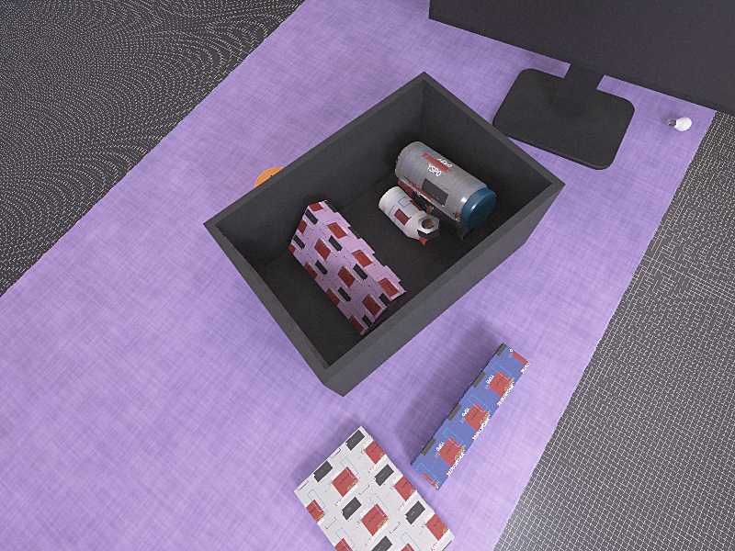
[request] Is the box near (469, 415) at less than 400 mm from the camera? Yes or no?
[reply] no
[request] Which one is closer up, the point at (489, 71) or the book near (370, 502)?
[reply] The book near (370, 502).
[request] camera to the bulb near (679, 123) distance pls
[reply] The depth is 693 mm.
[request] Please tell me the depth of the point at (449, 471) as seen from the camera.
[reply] It's about 497 mm away.
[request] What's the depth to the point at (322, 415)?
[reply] Its depth is about 574 mm.
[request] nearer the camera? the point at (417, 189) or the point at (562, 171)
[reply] The point at (417, 189), it seems.
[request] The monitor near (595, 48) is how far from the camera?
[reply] Somewhere near 598 mm.
